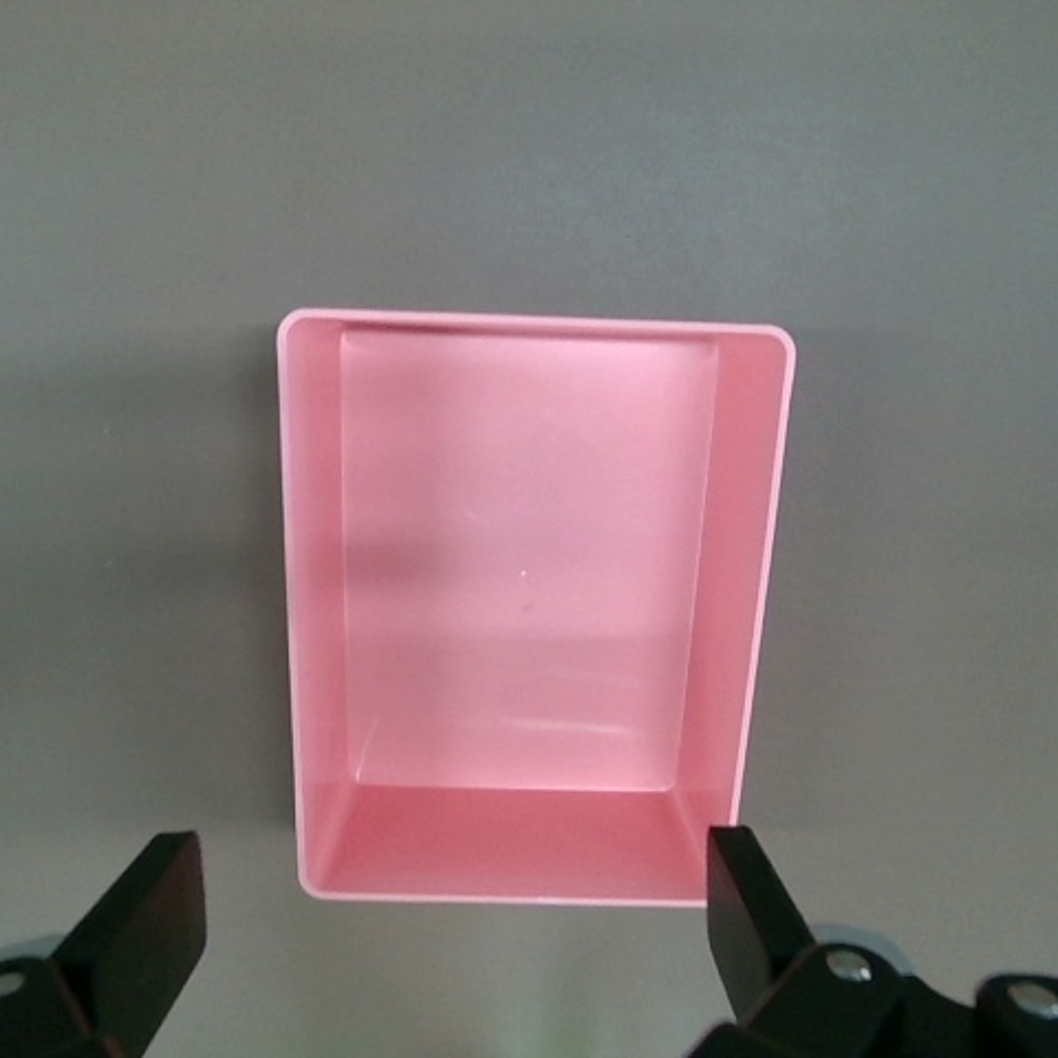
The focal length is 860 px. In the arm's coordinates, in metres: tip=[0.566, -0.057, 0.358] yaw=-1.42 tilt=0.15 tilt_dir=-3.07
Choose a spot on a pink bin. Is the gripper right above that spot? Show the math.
Pink bin: at (534, 501)
Where the gripper would land: (494, 475)
Error right in the picture ≈ 0.024 m
Error up in the picture ≈ -0.017 m
Picture right, in the arm's axes = (cos(yaw), sin(yaw)) = (cos(-1.42), sin(-1.42)) = (0.150, -0.989)
Picture up, in the arm's axes = (-sin(yaw), cos(yaw)) = (0.989, 0.150)
Move = error right · picture right + error up · picture up = 0.024 · (0.150, -0.989) + (-0.017) · (0.989, 0.150) = (-0.013, -0.026) m
Target = tip + move = (0.566, -0.057) + (-0.013, -0.026) = (0.553, -0.083) m
Length of the move = √((-0.013)² + (-0.026)²) = 0.029 m
Lined up (within 0.02 m)? 0.029 ≥ 0.02, so no
